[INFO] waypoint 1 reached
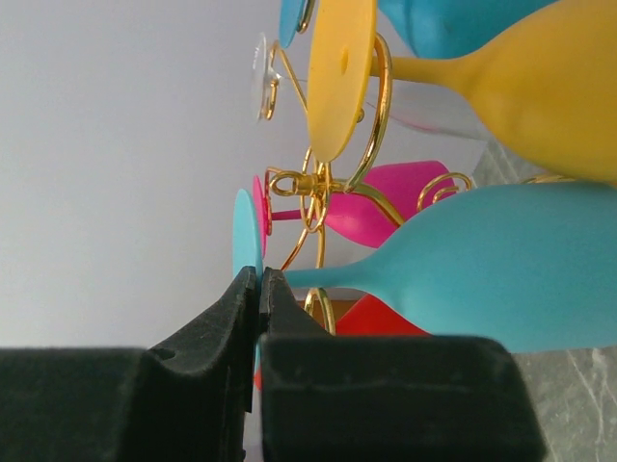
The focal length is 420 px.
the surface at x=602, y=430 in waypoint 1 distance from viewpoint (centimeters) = 41.6
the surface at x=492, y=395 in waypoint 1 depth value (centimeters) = 3.3
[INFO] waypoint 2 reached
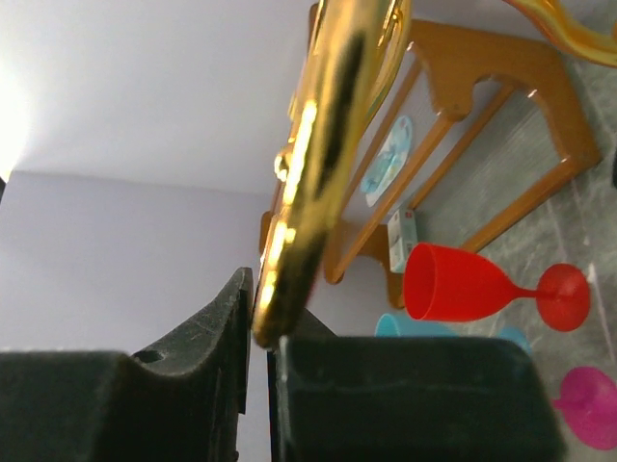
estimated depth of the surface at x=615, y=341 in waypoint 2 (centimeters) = 41.1
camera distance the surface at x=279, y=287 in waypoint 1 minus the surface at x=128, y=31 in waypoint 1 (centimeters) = -28.1
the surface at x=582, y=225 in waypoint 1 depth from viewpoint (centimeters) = 17.8
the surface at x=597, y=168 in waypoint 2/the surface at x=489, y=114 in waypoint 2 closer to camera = surface at x=597, y=168 in waypoint 2
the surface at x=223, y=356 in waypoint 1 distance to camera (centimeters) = 7.5
